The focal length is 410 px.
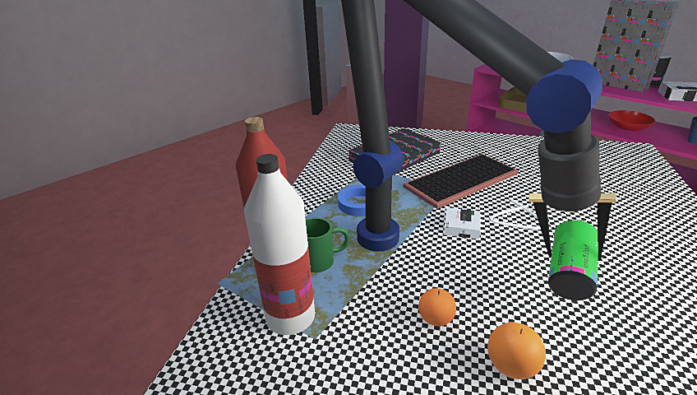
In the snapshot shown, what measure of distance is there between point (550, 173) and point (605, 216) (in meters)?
0.118

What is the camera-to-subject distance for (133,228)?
7.099 ft

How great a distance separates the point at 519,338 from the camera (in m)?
0.593

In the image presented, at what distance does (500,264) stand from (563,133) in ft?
1.267

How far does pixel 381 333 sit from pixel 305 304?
0.139 metres

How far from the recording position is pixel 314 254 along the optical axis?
807mm

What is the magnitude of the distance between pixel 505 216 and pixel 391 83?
1879 mm

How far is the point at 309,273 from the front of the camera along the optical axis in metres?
0.676

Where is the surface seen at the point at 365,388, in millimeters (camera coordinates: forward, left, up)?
(615, -25, -283)

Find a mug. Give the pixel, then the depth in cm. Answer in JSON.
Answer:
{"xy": [322, 243], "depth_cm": 79.8}

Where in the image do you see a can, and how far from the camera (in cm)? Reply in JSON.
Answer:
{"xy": [574, 261], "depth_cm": 62.3}

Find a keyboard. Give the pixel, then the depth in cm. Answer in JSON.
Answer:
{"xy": [459, 180], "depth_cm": 109.1}

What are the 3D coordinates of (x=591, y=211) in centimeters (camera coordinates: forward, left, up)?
(98.5, -57.8, -3.2)

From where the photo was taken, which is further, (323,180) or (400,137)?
(400,137)

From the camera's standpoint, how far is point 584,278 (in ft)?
1.985

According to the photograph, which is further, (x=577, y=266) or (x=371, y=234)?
(x=371, y=234)

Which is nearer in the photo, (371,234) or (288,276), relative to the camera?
(288,276)

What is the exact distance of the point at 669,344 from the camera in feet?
2.175

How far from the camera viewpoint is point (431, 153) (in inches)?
48.91

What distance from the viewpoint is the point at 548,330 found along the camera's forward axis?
694 millimetres
